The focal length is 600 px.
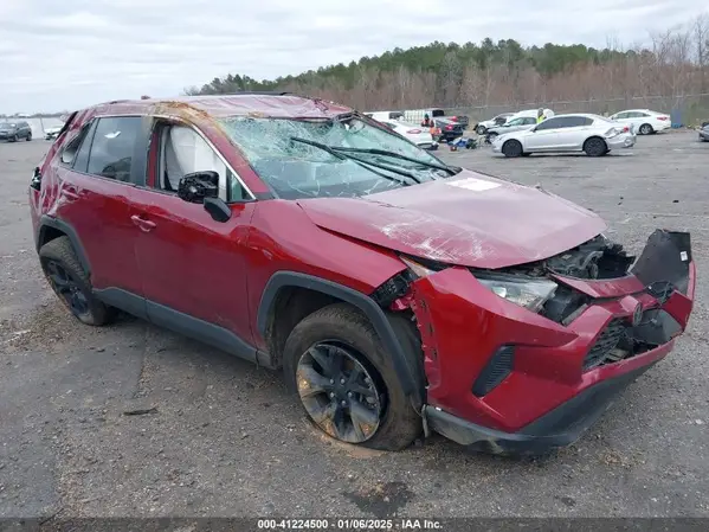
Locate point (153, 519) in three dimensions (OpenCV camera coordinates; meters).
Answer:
(-0.88, 1.11, 2.63)

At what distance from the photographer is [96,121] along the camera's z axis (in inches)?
181

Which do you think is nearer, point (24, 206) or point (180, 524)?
point (180, 524)

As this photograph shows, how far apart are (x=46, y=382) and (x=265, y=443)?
178 cm

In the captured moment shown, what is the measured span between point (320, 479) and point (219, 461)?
0.55 metres

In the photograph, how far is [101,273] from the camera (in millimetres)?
4350

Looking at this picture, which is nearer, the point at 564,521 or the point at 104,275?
the point at 564,521

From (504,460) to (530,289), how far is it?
0.92 m

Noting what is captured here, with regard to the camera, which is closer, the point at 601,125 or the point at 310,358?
the point at 310,358

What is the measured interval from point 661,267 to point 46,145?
4131 cm

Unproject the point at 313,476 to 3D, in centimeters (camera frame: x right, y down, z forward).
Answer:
(-20, 102, 289)

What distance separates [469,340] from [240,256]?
1339 mm

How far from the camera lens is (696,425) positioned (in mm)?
3183

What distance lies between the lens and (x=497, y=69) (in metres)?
76.8

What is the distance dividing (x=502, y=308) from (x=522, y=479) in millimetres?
919

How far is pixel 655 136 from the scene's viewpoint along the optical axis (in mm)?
31078

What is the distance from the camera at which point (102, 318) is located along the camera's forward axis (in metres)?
4.83

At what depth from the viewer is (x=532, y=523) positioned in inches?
99.1

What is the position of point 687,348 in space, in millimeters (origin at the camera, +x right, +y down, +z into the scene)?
(2269, 565, 4088)

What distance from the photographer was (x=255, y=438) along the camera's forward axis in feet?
10.6

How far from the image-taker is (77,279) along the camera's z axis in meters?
4.63

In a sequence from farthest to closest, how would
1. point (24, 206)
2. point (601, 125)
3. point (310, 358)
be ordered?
1. point (601, 125)
2. point (24, 206)
3. point (310, 358)

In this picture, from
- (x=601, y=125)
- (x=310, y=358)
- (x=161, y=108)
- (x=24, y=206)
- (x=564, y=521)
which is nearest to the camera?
(x=564, y=521)
